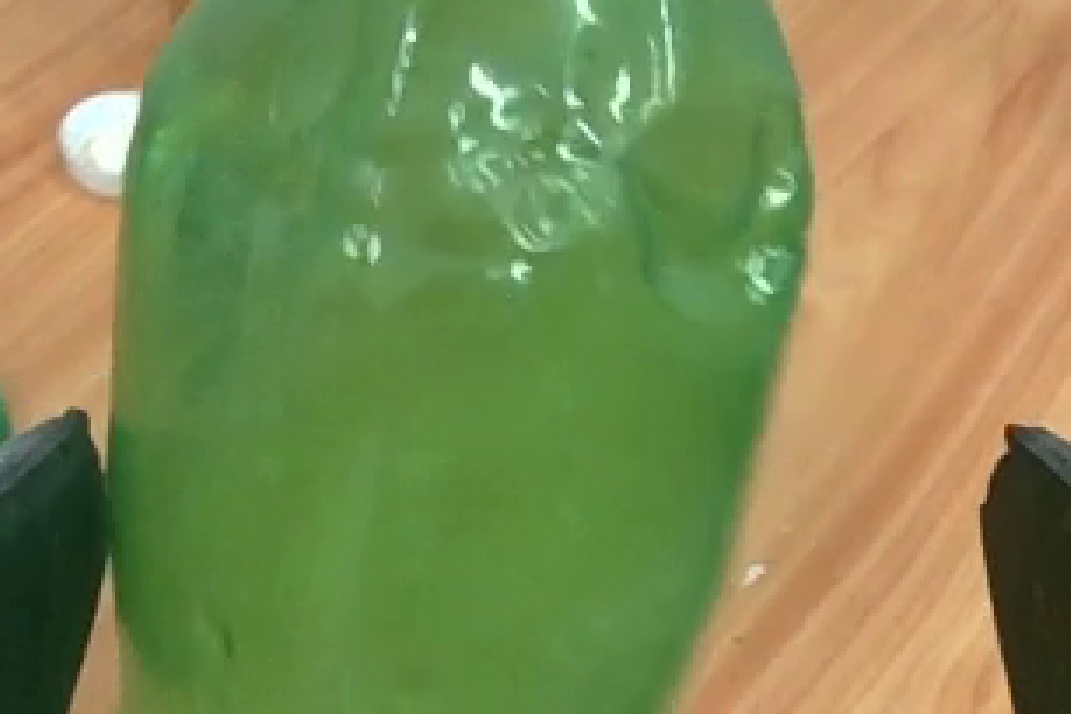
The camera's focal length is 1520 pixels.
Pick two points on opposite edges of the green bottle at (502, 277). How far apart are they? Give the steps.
Actual size ≈ 5.5 cm
Endpoints: (125, 248), (795, 300)
Apparent size = √((795 - 125)² + (300 - 248)²) = 672 px
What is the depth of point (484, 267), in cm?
11.0
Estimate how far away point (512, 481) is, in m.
0.115
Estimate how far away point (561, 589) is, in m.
0.118
